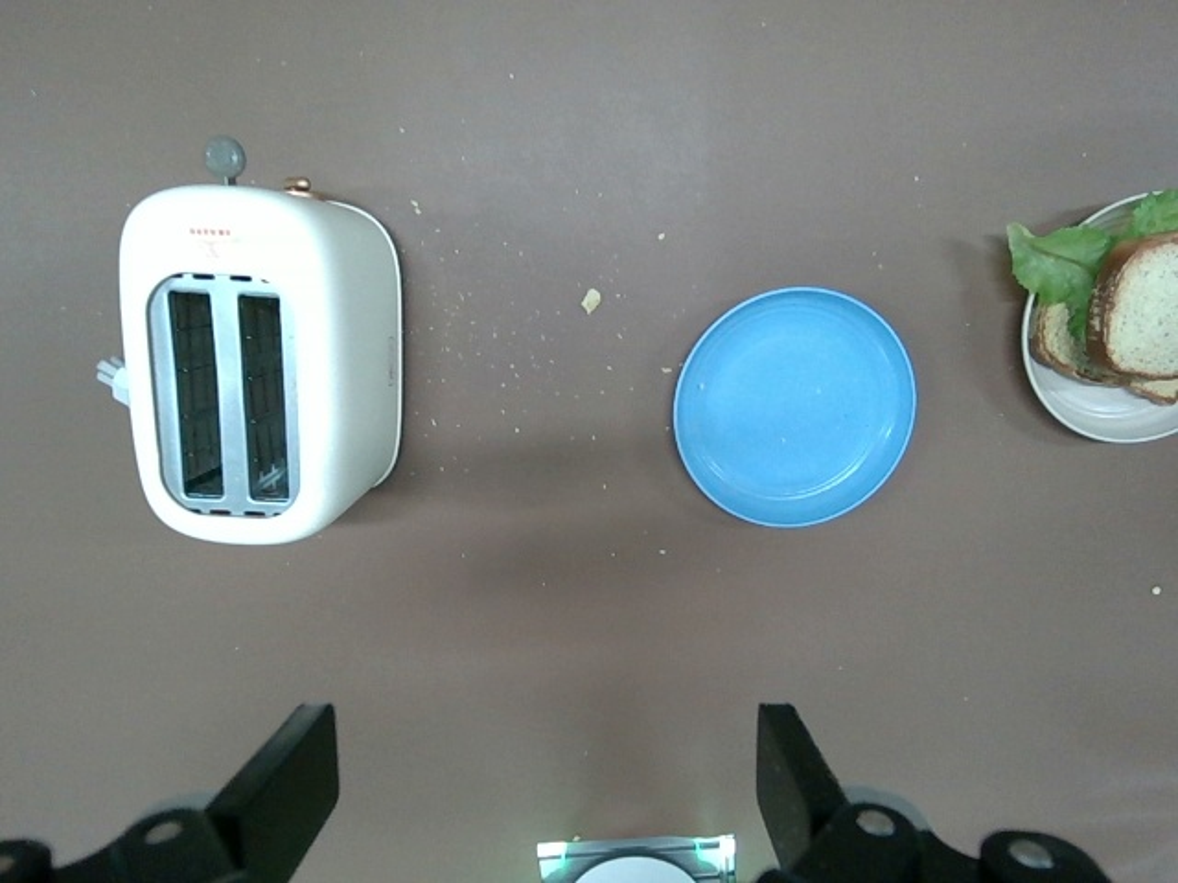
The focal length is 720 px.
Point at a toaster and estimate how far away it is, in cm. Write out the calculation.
Location: (254, 376)
Edge pixels: (250, 188), (250, 543)
Size in pixels = 543 - 188 = 355 px
True size ≈ 21.6 cm
Distance from the camera = focal length · true size / size in pixels = 720 · 21.6 / 355 = 43.8 cm
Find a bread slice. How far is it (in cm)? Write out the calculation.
Location: (1134, 298)
Edge pixels: (1131, 240), (1131, 374)
Size in pixels = 374 - 240 = 134 px
True size ≈ 9.8 cm
Distance from the camera = focal length · true size / size in pixels = 720 · 9.8 / 134 = 52.7 cm
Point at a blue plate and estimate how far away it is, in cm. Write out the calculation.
Location: (796, 396)
Edge pixels: (706, 494), (882, 319)
Size in pixels = √((882 - 706)² + (494 - 319)²) = 248 px
True size ≈ 19.9 cm
Distance from the camera = focal length · true size / size in pixels = 720 · 19.9 / 248 = 57.8 cm
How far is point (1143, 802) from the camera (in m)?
0.701
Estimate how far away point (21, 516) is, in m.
0.617
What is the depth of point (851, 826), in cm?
10.4
